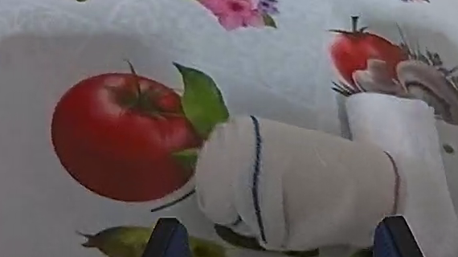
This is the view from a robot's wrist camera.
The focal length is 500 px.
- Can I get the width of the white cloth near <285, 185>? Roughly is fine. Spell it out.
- two inches
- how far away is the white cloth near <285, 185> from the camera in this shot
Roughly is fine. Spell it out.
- seven inches
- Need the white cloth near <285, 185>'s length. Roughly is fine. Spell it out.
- three inches
